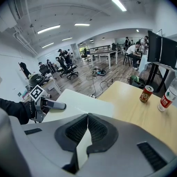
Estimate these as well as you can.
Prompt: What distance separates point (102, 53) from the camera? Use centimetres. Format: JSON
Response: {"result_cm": 191.7}

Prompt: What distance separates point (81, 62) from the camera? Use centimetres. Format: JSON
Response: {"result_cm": 455.8}

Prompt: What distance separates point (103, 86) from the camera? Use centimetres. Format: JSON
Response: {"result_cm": 145.7}

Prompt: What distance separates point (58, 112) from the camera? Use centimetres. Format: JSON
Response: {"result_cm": 18.4}

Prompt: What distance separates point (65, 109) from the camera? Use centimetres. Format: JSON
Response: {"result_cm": 19.5}

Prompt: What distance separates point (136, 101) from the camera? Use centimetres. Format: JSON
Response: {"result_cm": 24.0}

